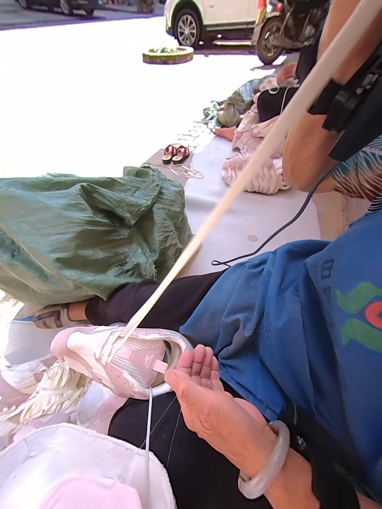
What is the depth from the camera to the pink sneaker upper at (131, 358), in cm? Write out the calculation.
Opposite edges: (56, 335), (190, 348)
Real span across the view ~ 24.0 cm
Span in pixels = sqrt((190 - 56)**2 + (348 - 335)**2) = 135 px
Focal length ~ 180 px
Distance = focal length * real span / span in pixels = 180 * 24.0 / 135 = 32.0 cm
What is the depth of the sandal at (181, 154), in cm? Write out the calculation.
Opposite edges: (180, 145), (180, 163)
Real span across the view ~ 14.2 cm
Span in pixels = 163 - 145 = 18 px
Distance = focal length * real span / span in pixels = 180 * 14.2 / 18 = 142.0 cm
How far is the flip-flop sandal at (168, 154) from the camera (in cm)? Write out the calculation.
Opposite edges: (172, 144), (164, 164)
Real span across the view ~ 16.4 cm
Span in pixels = sqrt((172 - 164)**2 + (164 - 144)**2) = 22 px
Distance = focal length * real span / span in pixels = 180 * 16.4 / 22 = 134.2 cm
